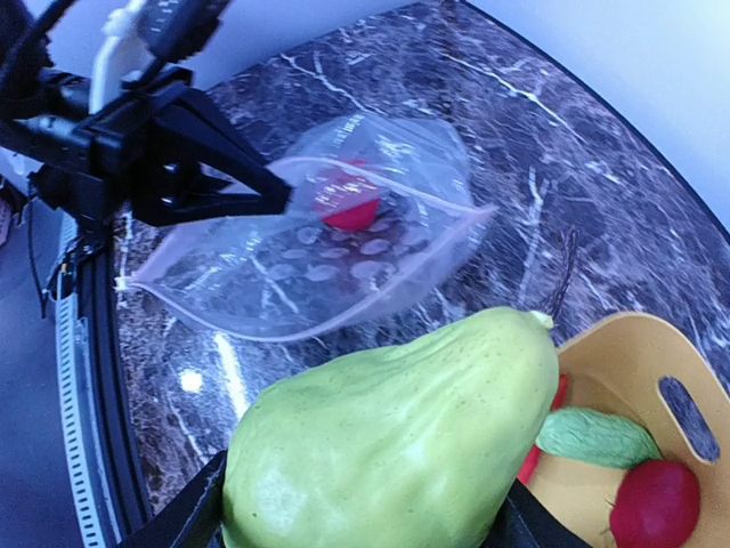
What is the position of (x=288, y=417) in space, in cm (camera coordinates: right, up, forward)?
(-1.3, -2.8, 7.2)

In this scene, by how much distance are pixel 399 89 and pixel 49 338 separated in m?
0.622

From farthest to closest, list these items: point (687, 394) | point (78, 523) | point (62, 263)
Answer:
point (62, 263)
point (78, 523)
point (687, 394)

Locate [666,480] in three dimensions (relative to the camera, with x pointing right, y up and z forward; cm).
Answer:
(22.6, -14.8, 19.2)

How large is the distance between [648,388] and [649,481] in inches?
2.79

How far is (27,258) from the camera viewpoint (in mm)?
542

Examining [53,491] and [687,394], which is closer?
[687,394]

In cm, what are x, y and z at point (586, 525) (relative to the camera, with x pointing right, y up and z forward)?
(19.2, -20.7, 23.8)

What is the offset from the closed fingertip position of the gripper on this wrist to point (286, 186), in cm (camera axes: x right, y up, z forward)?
(-3.5, 9.7, 10.0)

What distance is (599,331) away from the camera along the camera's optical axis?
21.0cm

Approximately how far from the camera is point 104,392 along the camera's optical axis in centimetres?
39.2

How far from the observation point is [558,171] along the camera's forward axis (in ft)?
1.287

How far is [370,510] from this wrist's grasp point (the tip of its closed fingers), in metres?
0.039

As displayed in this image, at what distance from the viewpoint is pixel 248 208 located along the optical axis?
0.197m

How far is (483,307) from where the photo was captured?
347 mm

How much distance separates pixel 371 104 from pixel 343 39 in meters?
0.208

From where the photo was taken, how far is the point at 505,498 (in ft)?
0.229

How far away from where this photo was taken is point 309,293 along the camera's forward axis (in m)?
0.382

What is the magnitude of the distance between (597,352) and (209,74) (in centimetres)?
71.4

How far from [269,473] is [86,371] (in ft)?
1.579

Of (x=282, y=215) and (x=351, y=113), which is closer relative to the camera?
(x=282, y=215)

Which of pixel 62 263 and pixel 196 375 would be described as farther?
pixel 62 263

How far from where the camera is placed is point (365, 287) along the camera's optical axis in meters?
0.369

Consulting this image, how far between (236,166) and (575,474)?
336mm

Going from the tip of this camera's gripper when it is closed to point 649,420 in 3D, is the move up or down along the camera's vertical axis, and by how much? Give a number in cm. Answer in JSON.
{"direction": "down", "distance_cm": 6.5}

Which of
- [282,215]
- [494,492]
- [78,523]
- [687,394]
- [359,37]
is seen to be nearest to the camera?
[494,492]

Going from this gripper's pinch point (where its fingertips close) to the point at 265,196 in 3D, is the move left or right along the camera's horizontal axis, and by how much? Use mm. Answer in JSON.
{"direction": "left", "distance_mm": 46}
